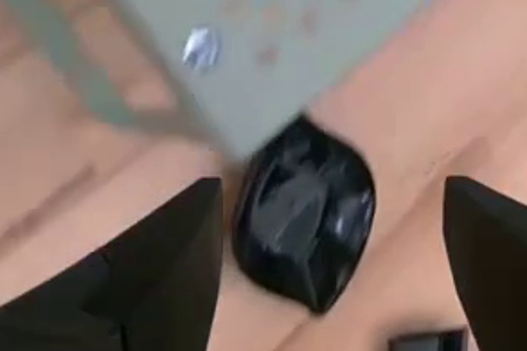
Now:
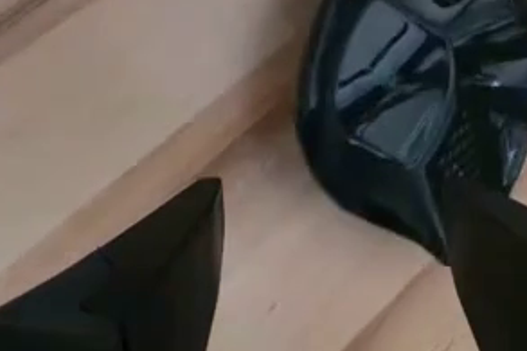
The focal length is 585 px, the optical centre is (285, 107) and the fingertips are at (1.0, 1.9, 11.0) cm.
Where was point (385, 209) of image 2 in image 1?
[282, 284]
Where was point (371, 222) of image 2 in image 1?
[273, 291]
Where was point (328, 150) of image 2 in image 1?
[249, 252]
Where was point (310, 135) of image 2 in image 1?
[240, 246]
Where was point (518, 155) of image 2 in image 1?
[360, 251]
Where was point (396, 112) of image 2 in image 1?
[290, 230]
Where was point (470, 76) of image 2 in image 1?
[330, 206]
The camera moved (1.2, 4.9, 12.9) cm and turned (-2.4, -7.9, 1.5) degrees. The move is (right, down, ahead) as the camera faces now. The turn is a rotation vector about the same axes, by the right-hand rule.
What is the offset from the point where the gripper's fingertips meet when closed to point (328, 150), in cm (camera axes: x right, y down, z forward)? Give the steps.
Same point in image 1: (249, 252)
Lens distortion: small
Without the rotation = (249, 252) rotated by (2.4, 7.9, -1.5) degrees = (333, 226)
Shift in y = 226 - 150 = 76 px
Pixels from centre = 226 - 107 = 119 px
Depth = (focal length × move down - pixels from centre × move ahead) / shift = (585 × 4.9 - 119 × 12.9) / 76 = (2866.5 - 1535.1) / 76 = 1331.4 / 76 = 17.5 cm
Right of the camera = (x - centre x) × depth / focal length = (328 - 285) × 17.5 / 585 = 1.3 cm
Down from the camera = (y - centre y) × depth / focal length = (150 - 107) × 17.5 / 585 = 1.3 cm
From the fingertips = (right, down, depth) - fingertips = (1.3, 1.3, 17.5) - (1.0, 1.9, 11.0) = (0.3, -0.6, 6.5) cm
Between the fingers? no
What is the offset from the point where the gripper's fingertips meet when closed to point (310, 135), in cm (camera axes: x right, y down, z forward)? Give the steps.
Same point in image 1: (240, 246)
Lens distortion: small
Without the rotation = (240, 246) rotated by (2.4, 7.9, -1.5) degrees = (324, 220)
Shift in y = 220 - 135 = 85 px
Pixels from centre = 220 - 107 = 113 px
Depth = (focal length × move down - pixels from centre × move ahead) / shift = (585 × 4.9 - 113 × 12.9) / 85 = (2866.5 - 1457.7) / 85 = 1408.8 / 85 = 16.6 cm
Right of the camera = (x - centre x) × depth / focal length = (310 - 285) × 16.6 / 585 = 0.7 cm
Down from the camera = (y - centre y) × depth / focal length = (135 - 107) × 16.6 / 585 = 0.8 cm
From the fingertips = (right, down, depth) - fingertips = (0.7, 0.8, 16.6) - (1.0, 1.9, 11.0) = (-0.3, -1.1, 5.6) cm
Between the fingers? no
